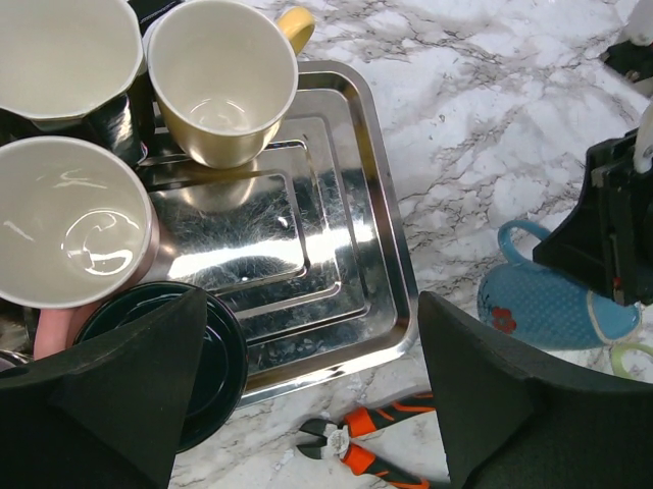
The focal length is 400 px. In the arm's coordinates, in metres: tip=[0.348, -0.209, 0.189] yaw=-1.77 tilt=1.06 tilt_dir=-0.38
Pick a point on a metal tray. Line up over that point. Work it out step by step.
Metal tray: pixel (291, 234)
Spot straight below the gripper: (252, 306)
Error right in the picture ≈ 0.029 m
Error up in the picture ≈ 0.058 m
Picture right, in the arm's axes = (cos(yaw), sin(yaw)) = (cos(-1.77), sin(-1.77)) = (-0.198, -0.980)
Picture up, in the arm's axes = (-sin(yaw), cos(yaw)) = (0.980, -0.198)
Move = error right × picture right + error up × picture up = 0.029 × (-0.198, -0.980) + 0.058 × (0.980, -0.198) = (0.051, -0.040) m
Target = tip + move = (0.348, -0.209) + (0.051, -0.040) = (0.399, -0.249) m
Length of the move = √(0.051² + (-0.040)²) = 0.065 m
Lined up before moving (within 0.02 m)? 0.065 ≥ 0.02, so no
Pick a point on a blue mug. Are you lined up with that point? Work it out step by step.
Blue mug: pixel (526, 301)
Spot straight below the gripper: (252, 306)
Error right in the picture ≈ 0.203 m
Error up in the picture ≈ 0.004 m
Picture right, in the arm's axes = (cos(yaw), sin(yaw)) = (cos(-1.77), sin(-1.77)) = (-0.198, -0.980)
Picture up, in the arm's axes = (-sin(yaw), cos(yaw)) = (0.980, -0.198)
Move = error right × picture right + error up × picture up = 0.203 × (-0.198, -0.980) + 0.004 × (0.980, -0.198) = (-0.036, -0.200) m
Target = tip + move = (0.348, -0.209) + (-0.036, -0.200) = (0.312, -0.409) m
Length of the move = √((-0.036)² + (-0.200)²) = 0.203 m
Lined up (within 0.02 m)? 0.203 ≥ 0.02, so no
